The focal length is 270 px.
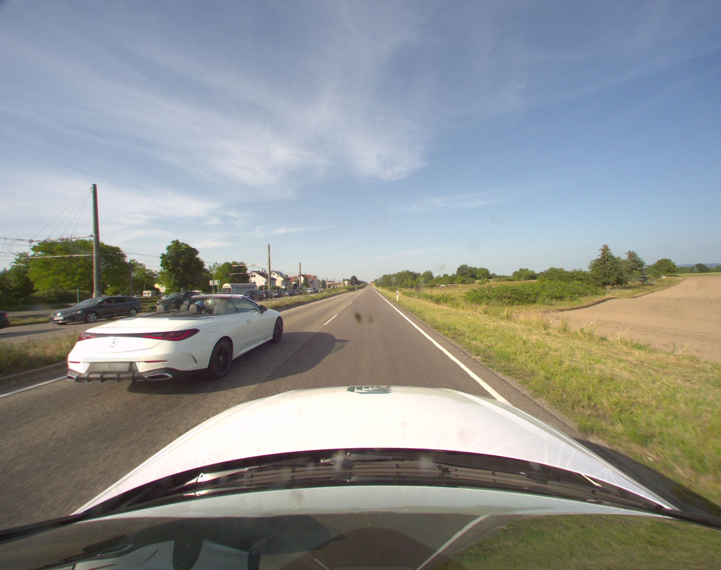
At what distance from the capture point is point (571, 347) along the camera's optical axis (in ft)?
22.7

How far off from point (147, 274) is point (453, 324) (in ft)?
189

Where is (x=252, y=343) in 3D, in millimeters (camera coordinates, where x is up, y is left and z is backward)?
(-1275, 2435, -5809)

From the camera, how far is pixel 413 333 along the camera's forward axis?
9081mm

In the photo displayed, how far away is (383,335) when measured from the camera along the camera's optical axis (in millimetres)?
8743

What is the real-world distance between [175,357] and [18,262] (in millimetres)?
126187

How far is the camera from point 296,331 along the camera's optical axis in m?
9.81

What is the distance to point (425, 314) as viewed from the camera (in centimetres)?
1477

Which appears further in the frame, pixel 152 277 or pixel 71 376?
pixel 152 277

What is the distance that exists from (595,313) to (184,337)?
26255mm

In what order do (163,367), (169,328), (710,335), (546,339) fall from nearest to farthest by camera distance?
(163,367)
(169,328)
(546,339)
(710,335)

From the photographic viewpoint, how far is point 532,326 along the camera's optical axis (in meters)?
11.0

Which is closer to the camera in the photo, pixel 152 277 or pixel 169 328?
pixel 169 328

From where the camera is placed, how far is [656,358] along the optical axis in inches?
247

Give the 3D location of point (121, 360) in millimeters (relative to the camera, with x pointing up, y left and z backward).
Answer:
(-821, 2631, -2905)

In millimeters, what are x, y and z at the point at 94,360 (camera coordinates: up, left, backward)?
(-781, 2785, -2775)

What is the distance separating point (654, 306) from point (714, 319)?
1073cm

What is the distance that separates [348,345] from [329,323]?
4670mm

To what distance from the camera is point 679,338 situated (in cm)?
983

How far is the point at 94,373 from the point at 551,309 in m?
27.1

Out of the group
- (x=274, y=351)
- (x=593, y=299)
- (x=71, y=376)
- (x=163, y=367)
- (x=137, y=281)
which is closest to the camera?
(x=71, y=376)

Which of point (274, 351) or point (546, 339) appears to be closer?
point (274, 351)

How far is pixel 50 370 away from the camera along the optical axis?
2.59 metres
